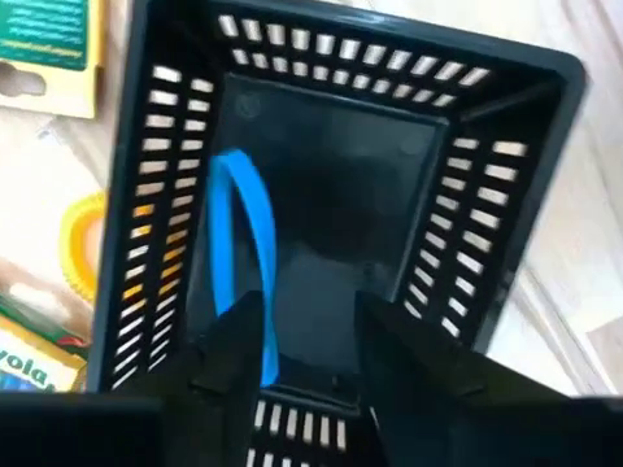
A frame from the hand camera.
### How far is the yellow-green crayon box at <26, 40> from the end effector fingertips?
5.6 inches

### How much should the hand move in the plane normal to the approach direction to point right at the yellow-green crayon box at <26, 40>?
left 3.9 inches / up 2.7 inches

